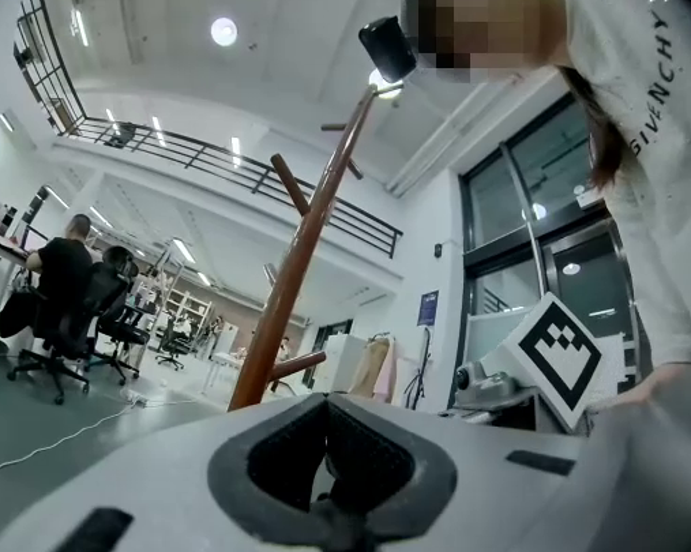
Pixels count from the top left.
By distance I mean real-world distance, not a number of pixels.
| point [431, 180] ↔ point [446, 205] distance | 0.93 meters |
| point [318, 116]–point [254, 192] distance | 1.94 meters |
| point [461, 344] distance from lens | 1.98 meters |
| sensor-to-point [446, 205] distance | 2.77 meters |
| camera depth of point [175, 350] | 3.24 meters |
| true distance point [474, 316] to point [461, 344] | 0.34 meters |
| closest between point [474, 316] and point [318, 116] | Point [474, 316] |
